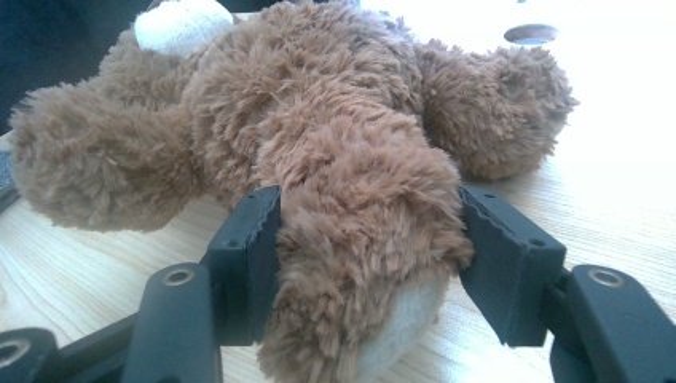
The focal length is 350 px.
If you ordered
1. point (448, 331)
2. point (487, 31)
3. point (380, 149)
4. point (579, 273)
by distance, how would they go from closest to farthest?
1. point (579, 273)
2. point (380, 149)
3. point (448, 331)
4. point (487, 31)

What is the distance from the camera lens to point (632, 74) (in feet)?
0.857

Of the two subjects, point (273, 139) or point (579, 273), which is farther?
point (273, 139)

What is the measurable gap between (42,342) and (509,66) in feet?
0.622

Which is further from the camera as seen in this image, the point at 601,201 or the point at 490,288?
the point at 601,201

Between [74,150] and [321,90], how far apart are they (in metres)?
0.097

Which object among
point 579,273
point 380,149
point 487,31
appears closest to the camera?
point 579,273

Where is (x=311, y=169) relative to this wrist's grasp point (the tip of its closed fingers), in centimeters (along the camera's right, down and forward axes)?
(-1.6, -1.4, -1.9)

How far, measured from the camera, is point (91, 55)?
1.002 metres

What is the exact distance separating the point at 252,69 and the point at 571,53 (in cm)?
29.8

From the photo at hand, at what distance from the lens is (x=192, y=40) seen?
209 mm

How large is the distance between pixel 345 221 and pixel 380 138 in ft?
0.087

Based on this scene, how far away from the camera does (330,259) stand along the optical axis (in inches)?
3.14

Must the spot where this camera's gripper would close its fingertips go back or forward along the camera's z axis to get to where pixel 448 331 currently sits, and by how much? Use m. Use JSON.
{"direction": "forward", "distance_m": 0.046}

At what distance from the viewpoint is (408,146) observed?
9.2 centimetres

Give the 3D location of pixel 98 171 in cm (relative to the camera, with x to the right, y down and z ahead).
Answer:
(-9.4, -0.8, 13.5)

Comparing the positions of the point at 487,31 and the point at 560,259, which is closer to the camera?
the point at 560,259

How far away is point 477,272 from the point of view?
8.3 cm

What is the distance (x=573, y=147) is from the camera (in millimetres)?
222

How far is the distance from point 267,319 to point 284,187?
0.114 ft

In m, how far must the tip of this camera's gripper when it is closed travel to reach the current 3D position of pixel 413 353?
0.081

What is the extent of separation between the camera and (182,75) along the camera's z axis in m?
0.204

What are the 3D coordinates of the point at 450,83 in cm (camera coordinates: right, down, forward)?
(5.6, -5.3, 16.8)

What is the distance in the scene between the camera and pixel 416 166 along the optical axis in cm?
8.7

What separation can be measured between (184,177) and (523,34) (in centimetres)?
34.9

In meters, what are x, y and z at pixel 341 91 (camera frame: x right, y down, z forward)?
(0.002, -0.033, 0.114)

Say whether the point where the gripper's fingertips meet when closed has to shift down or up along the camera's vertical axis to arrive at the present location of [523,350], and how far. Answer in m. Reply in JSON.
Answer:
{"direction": "down", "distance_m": 0.059}
